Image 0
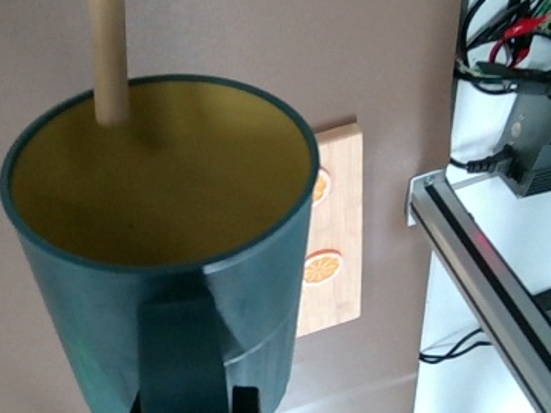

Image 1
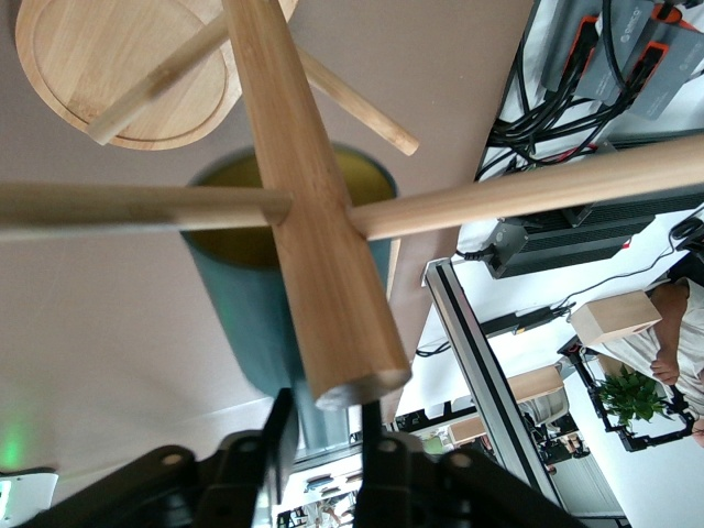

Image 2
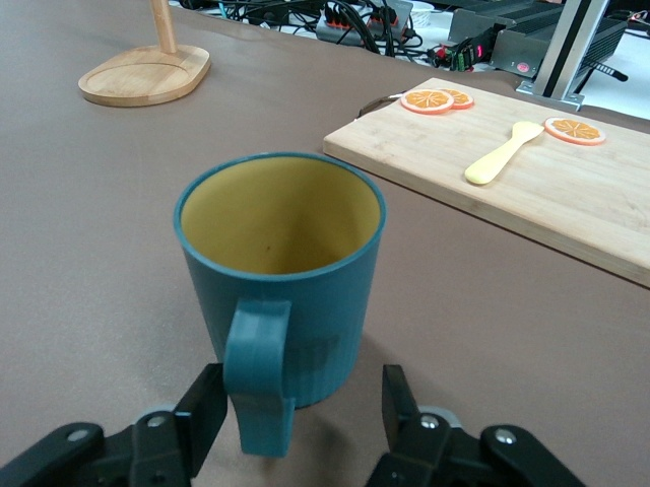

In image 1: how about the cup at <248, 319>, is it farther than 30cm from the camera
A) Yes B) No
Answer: B) No
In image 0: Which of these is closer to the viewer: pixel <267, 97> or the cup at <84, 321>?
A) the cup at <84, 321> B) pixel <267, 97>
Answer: A) the cup at <84, 321>
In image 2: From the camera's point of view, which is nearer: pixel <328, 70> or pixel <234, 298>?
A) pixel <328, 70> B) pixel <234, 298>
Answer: B) pixel <234, 298>
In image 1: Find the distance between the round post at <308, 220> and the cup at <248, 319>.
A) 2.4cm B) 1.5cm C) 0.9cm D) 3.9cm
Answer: D) 3.9cm
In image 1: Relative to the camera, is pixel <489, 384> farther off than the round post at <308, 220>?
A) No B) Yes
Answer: B) Yes
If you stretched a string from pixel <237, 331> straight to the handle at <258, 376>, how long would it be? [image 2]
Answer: 1.5cm
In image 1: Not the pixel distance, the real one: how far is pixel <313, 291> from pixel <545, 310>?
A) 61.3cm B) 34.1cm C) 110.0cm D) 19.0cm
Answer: C) 110.0cm
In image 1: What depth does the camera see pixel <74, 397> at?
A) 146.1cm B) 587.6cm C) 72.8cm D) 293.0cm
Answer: C) 72.8cm
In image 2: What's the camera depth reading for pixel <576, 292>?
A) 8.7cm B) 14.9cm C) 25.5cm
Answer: C) 25.5cm
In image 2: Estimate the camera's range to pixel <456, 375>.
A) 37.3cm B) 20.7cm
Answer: B) 20.7cm
